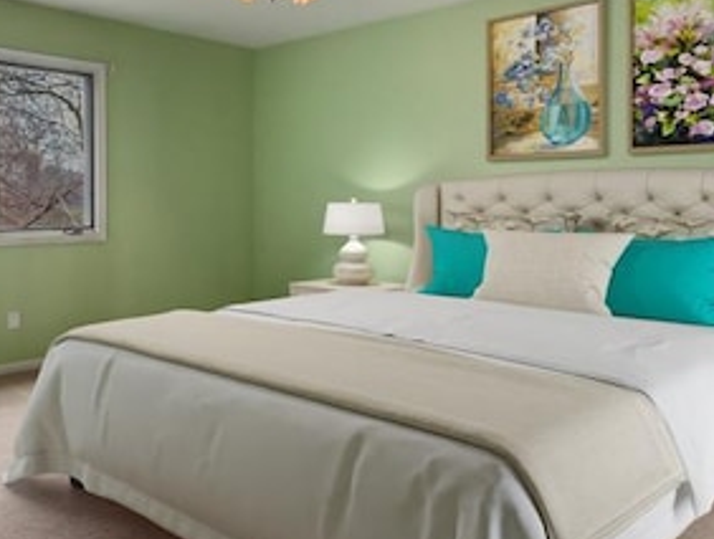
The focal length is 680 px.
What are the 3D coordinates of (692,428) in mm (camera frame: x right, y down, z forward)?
(994, 461, 2073)

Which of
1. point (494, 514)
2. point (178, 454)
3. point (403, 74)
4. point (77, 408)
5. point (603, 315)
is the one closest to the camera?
point (494, 514)

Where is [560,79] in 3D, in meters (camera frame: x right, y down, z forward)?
(1.20, -1.13, 3.94)

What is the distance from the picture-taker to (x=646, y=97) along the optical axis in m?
3.62

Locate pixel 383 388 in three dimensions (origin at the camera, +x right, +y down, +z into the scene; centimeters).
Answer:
(7, 32, 194)

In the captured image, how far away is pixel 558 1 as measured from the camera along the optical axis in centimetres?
390

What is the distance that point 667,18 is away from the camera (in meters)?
3.52

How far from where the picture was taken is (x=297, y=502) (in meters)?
1.83

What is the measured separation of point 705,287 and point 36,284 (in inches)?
158

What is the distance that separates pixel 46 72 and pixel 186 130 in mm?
1095

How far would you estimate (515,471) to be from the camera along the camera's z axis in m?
1.53

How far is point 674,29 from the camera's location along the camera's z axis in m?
3.50

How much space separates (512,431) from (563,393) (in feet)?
1.07

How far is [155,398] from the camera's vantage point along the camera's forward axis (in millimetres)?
2278

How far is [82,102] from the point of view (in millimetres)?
4756

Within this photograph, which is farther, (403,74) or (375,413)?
(403,74)

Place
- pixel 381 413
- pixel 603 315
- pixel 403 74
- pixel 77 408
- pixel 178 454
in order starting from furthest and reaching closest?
pixel 403 74
pixel 603 315
pixel 77 408
pixel 178 454
pixel 381 413

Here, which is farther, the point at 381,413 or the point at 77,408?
the point at 77,408

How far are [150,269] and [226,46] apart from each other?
192 cm

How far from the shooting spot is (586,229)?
147 inches

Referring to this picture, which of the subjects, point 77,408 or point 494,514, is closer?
point 494,514

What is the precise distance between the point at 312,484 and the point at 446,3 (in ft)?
11.7

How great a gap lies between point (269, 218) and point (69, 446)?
10.8 feet
